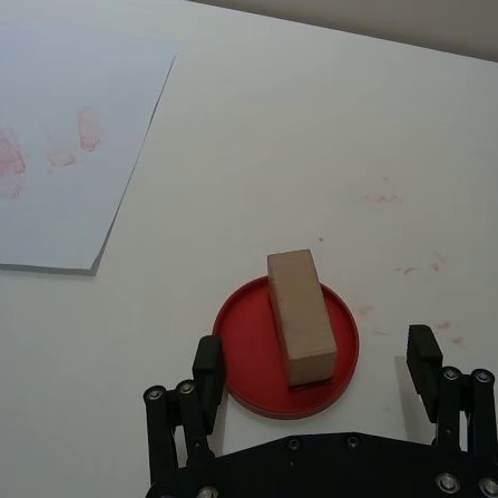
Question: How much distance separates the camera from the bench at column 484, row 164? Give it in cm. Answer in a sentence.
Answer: The bench at column 484, row 164 lies at roughly 28.7 centimetres from the camera.

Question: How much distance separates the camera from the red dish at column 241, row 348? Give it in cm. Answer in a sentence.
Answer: The red dish at column 241, row 348 lies at roughly 19.2 centimetres from the camera.

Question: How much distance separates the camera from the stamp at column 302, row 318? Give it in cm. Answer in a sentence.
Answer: The stamp at column 302, row 318 lies at roughly 17.0 centimetres from the camera.

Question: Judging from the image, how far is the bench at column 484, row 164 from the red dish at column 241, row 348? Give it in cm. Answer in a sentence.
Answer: The vector from the bench at column 484, row 164 to the red dish at column 241, row 348 has a length of 19.9 centimetres.

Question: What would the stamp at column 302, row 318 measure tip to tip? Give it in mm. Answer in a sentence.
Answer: Tip to tip, the stamp at column 302, row 318 measures about 55 millimetres.

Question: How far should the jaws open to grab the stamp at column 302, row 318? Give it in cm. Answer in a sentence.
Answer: Measured across, the stamp at column 302, row 318 comes to 2.0 centimetres.

